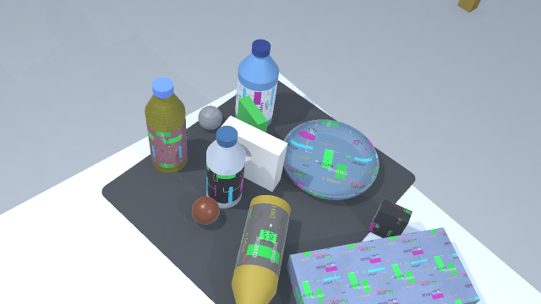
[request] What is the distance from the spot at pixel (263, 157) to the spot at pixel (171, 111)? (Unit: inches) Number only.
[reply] 6.2
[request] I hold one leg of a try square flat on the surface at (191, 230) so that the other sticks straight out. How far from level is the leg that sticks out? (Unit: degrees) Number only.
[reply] 90
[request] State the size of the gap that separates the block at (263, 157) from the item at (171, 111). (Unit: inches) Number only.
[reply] 2.2
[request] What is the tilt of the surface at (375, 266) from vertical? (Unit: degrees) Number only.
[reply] 90
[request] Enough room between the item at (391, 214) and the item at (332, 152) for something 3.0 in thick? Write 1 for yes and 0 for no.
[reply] 0
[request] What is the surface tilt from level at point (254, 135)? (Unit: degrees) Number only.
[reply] 0
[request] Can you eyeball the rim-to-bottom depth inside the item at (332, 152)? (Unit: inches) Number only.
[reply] 0.8
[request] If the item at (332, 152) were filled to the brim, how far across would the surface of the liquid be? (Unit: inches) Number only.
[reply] 6.4
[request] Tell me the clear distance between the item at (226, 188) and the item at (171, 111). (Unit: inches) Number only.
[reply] 2.2
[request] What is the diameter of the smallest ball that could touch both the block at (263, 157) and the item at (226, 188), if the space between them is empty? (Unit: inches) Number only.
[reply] 0.6
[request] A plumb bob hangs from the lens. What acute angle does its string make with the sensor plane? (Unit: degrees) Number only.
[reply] 51
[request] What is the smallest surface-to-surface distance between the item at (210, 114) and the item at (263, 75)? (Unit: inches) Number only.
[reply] 1.1
